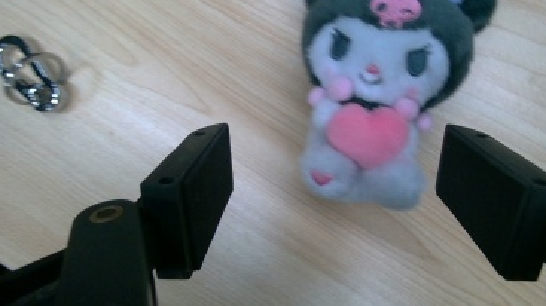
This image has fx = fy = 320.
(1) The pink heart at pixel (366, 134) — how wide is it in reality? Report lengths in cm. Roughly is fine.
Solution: 3 centimeters.
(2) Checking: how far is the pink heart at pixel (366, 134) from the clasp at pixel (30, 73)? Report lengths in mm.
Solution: 187 millimeters.
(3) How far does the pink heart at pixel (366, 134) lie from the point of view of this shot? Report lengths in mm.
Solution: 124 millimeters.
